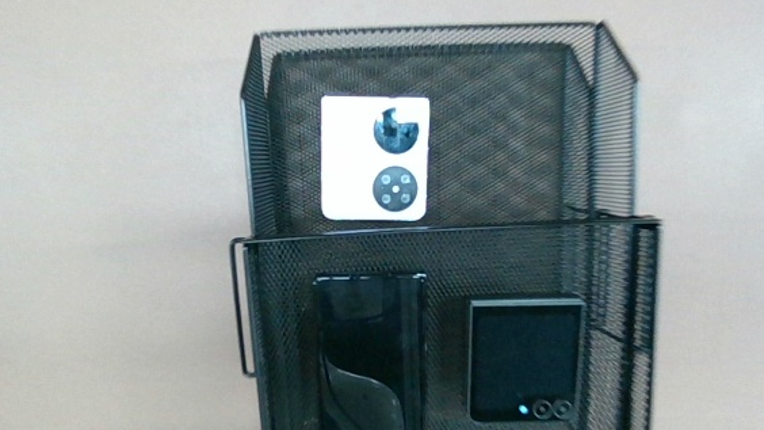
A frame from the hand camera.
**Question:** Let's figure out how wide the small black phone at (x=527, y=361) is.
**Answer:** It measures about 0.072 meters.

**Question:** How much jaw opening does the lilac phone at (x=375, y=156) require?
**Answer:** Looks like 0.074 meters.

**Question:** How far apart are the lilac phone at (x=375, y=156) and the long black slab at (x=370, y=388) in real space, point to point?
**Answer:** Just about 0.157 meters.

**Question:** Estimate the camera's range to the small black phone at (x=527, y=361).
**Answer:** About 0.335 meters from the camera.

